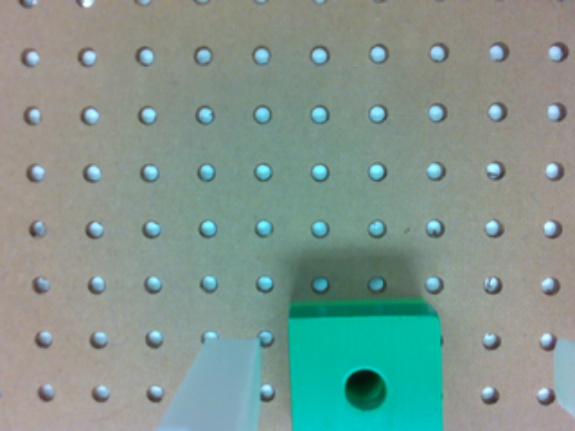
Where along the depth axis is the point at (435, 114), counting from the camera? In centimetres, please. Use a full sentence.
Measured from the camera, the point at (435, 114) is 24.1 centimetres away.
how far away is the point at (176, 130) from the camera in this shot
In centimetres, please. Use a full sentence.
The z-distance from the camera to the point at (176, 130) is 24.3 centimetres.
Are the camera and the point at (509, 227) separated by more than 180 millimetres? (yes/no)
Yes
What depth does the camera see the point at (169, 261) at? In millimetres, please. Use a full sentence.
The distance from the camera to the point at (169, 261) is 249 millimetres.
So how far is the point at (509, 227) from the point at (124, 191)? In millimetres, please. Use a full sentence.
The straight-line distance between the point at (509, 227) and the point at (124, 191) is 170 millimetres.
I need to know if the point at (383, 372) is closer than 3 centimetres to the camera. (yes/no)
No
